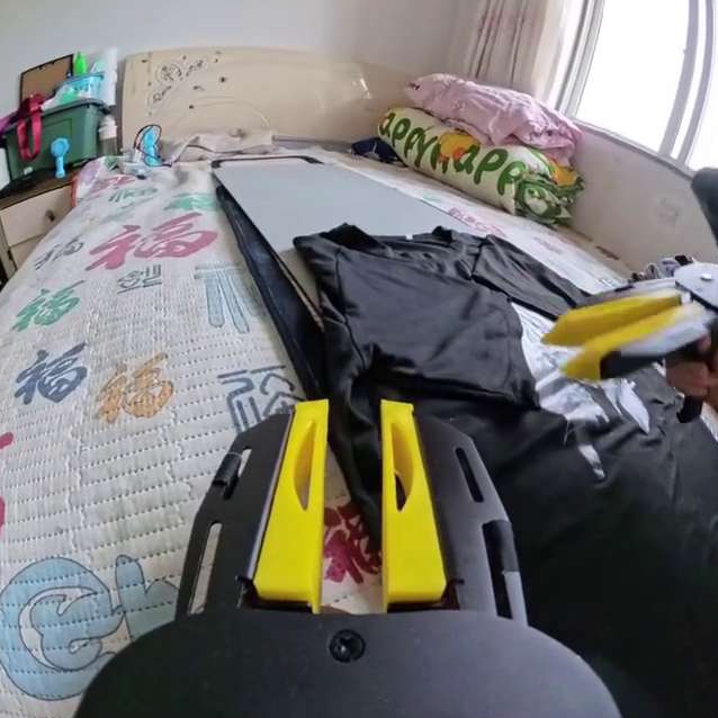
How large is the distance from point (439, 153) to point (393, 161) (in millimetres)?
532

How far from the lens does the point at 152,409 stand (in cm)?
29.0

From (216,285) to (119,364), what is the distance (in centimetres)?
21.4

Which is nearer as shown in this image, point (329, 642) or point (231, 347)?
point (329, 642)

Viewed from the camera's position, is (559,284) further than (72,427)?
Yes

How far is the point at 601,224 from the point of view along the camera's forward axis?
177.9cm

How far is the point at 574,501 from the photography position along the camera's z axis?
0.858ft

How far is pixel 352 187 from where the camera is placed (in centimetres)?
114.2

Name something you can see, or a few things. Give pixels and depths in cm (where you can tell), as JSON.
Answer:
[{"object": "patterned quilt", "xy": [92, 297], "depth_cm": 43.7}, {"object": "window", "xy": [700, 117]}, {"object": "headboard", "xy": [261, 89]}, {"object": "pink pillow", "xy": [492, 106]}, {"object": "green printed bolster", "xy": [487, 163], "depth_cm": 160.7}, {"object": "grey board", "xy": [317, 196], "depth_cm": 95.6}]

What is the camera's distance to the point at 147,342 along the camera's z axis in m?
0.364

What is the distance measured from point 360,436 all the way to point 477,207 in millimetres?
1607

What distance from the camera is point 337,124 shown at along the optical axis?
7.892 feet

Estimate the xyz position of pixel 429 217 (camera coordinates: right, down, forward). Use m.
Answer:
(0.222, -0.452, 0.950)

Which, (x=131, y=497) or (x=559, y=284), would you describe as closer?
(x=131, y=497)

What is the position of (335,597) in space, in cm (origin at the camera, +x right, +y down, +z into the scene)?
(-1.7, 17.9, 19.6)

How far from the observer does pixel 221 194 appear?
95.1cm

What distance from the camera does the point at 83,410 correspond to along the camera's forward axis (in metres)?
0.274

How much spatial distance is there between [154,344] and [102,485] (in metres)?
0.197
